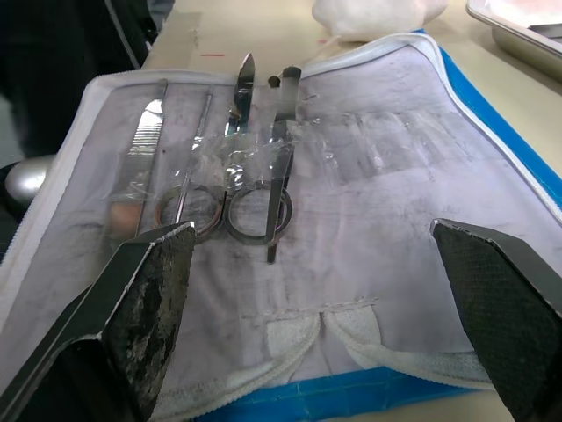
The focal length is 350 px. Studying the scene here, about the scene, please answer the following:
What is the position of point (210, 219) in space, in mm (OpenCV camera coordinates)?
(-22, 4, 108)

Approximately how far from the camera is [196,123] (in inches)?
5.59

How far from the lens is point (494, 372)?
7.2cm

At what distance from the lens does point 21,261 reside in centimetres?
9.3

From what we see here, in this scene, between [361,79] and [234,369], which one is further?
[361,79]

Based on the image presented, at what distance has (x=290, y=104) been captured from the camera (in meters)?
0.150

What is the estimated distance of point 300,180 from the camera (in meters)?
0.117

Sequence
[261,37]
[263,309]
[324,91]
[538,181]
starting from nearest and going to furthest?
1. [263,309]
2. [538,181]
3. [324,91]
4. [261,37]

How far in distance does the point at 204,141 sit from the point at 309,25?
15.9 centimetres

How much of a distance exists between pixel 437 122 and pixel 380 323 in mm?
88

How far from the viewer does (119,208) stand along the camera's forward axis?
11.1 centimetres

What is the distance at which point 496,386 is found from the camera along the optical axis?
0.232ft

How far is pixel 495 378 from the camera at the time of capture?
7.1cm

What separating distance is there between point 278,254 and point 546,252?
7.1cm

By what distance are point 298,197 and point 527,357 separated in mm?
71

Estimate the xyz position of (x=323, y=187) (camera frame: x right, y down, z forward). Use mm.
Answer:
(14, -6, 114)

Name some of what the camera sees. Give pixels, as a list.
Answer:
- clear strap (263,159)

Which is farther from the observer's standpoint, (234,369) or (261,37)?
(261,37)
